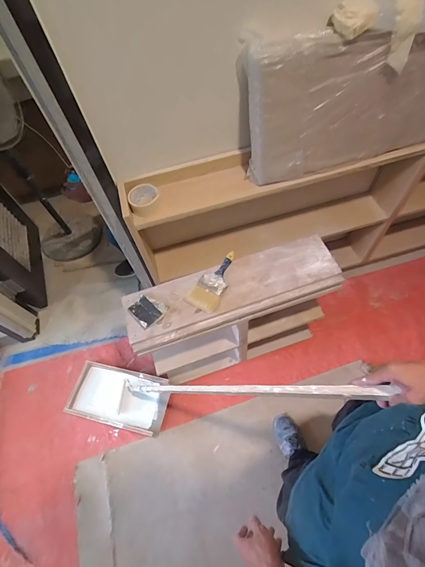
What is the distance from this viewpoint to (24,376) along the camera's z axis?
1.566m

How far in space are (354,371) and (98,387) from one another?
1.244 m

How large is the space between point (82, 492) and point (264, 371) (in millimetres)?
957

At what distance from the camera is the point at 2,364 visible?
1593 millimetres

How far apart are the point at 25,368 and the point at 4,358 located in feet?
0.469

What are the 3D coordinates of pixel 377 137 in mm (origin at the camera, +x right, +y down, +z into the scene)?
(550, -484, 1002)

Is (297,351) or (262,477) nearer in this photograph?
(262,477)

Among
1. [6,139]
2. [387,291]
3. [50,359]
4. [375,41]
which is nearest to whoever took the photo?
[375,41]

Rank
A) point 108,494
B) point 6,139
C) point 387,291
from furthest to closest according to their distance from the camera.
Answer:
point 387,291 > point 6,139 > point 108,494

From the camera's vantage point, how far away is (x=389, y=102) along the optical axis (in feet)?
3.052

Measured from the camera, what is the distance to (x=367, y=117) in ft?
3.103

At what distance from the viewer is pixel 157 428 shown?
1.380m

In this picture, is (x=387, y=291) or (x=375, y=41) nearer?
(x=375, y=41)

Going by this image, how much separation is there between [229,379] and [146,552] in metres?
0.742

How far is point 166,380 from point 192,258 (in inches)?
23.99

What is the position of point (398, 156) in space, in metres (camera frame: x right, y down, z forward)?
(0.677, -0.460, 1.094)

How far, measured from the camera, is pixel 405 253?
6.169ft

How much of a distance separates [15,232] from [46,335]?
2.014ft

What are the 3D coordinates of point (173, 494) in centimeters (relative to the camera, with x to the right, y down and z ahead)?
(-16.6, 90.0, 128.6)

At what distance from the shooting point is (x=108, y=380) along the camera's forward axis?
1.493 m

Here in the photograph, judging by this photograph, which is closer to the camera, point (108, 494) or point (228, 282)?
point (228, 282)

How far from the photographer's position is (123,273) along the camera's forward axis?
1.828 m

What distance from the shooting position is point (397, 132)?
3.384 feet
